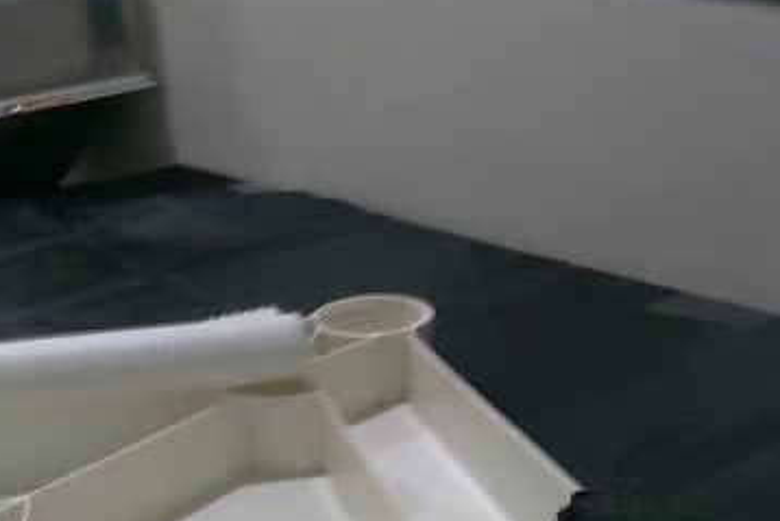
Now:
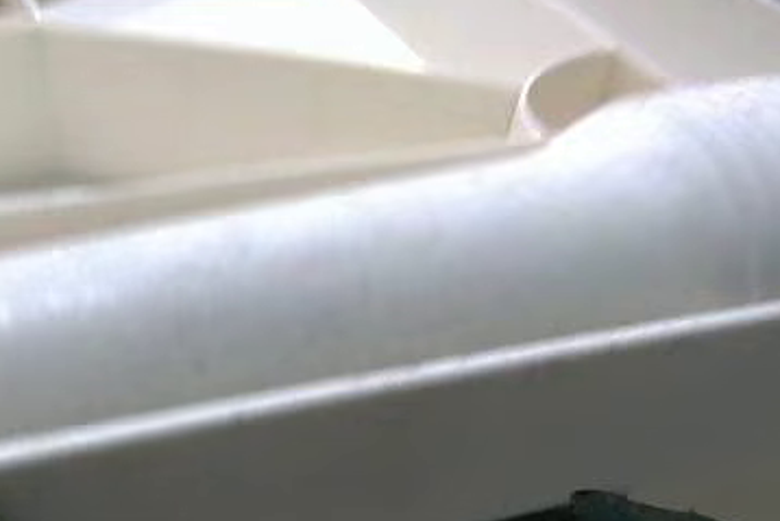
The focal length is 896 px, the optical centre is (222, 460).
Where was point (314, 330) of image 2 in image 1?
out of view
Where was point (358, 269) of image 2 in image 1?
out of view
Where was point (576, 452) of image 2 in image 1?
out of view
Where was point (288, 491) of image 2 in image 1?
out of view
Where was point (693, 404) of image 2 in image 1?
out of view
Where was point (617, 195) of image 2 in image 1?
out of view
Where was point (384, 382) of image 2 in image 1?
out of view
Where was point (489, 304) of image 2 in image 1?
out of view
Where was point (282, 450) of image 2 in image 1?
out of view
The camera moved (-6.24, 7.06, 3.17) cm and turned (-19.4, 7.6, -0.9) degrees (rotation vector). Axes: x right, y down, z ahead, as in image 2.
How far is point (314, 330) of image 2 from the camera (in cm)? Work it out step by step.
Same point in image 1: out of view, so can't triangulate
Estimated depth ≈ 10.7 cm
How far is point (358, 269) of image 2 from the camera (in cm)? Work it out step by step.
Same point in image 1: out of view, so can't triangulate
Estimated depth ≈ 10.9 cm
